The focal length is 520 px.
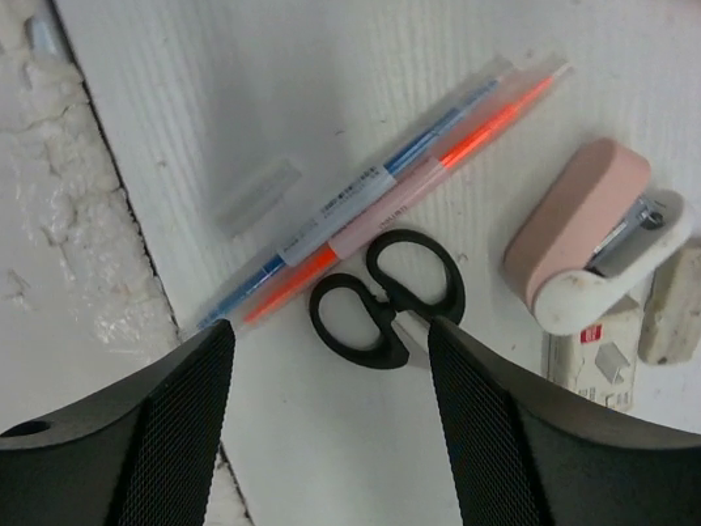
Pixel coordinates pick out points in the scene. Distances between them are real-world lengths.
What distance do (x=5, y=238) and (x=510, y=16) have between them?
184 millimetres

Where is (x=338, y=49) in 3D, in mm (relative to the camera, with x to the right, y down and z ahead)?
(-4, -68, 162)

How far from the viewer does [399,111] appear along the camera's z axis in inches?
6.81

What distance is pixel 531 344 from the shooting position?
22.1 centimetres

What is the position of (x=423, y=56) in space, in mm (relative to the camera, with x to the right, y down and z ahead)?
(24, -67, 166)

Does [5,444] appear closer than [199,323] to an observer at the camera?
Yes

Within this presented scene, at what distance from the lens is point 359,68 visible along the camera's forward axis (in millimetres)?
166

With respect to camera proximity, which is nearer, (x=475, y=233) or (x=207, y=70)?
(x=207, y=70)

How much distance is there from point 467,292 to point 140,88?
0.140 m

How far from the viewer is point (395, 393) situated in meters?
0.225

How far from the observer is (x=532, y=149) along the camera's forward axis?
0.603ft

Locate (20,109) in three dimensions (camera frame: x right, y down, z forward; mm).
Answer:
(-103, -48, 155)

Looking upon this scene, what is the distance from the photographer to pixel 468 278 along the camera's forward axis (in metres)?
0.204

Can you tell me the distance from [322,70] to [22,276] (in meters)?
0.127

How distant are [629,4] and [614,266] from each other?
3.39 inches

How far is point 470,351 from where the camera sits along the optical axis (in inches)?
4.45

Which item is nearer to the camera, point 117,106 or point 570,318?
point 117,106

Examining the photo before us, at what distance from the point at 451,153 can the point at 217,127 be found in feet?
0.261

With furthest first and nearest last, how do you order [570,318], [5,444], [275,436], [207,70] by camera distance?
[275,436] > [570,318] > [207,70] > [5,444]

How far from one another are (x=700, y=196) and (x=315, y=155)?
0.487 feet

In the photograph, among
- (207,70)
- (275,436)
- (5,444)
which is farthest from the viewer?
(275,436)

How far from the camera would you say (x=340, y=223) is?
18.1 cm

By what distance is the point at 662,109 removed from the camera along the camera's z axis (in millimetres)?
182
